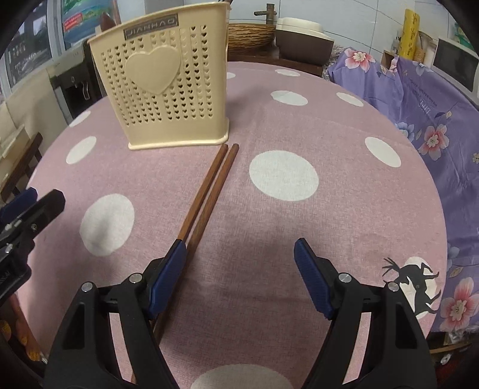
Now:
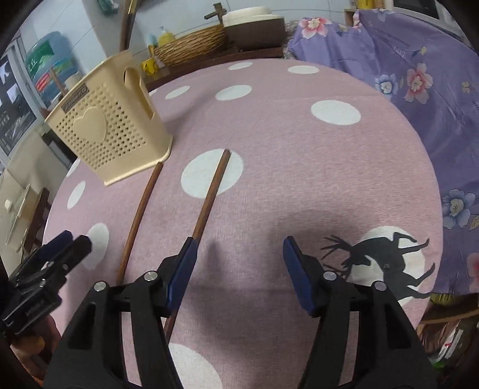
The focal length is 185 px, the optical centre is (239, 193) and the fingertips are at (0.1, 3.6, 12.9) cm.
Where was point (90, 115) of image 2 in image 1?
[161, 55]
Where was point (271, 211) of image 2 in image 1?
[347, 228]
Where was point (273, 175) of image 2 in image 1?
[345, 195]
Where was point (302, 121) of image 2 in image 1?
[360, 152]
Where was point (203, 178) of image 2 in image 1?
[277, 178]
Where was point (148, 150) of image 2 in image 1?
[209, 125]
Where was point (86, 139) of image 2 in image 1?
[134, 83]
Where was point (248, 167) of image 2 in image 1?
[323, 180]
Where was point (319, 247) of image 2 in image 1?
[381, 265]
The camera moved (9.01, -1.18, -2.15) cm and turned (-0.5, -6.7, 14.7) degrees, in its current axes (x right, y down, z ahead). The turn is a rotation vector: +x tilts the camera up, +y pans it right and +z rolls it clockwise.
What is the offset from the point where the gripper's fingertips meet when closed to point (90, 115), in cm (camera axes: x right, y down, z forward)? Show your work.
Same point in image 1: (161, 55)
Lens distortion: too large to triangulate
Depth: about 14.6 cm
Right of the camera: about -17.4 cm
Down from the camera: about -9.0 cm
Offset = (right, down, depth) - fingertips = (-17.4, -9.0, 14.6) - (0.1, 3.6, 12.9) = (-17.5, -12.6, 1.7) cm
Between the fingers? no
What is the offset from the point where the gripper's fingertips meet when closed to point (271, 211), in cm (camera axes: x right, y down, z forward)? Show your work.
Same point in image 1: (347, 228)
Lens distortion: too large to triangulate
Depth: about 15.0 cm
Right of the camera = (x - centre x) * depth / focal length = (271 - 239) * 15.0 / 185 = 2.6 cm
Down from the camera = (y - centre y) * depth / focal length = (211 - 193) * 15.0 / 185 = 1.5 cm
Offset = (right, down, depth) - fingertips = (2.6, 1.5, 15.0) - (0.1, 3.6, 12.9) = (2.5, -2.1, 2.1) cm
Between the fingers? no
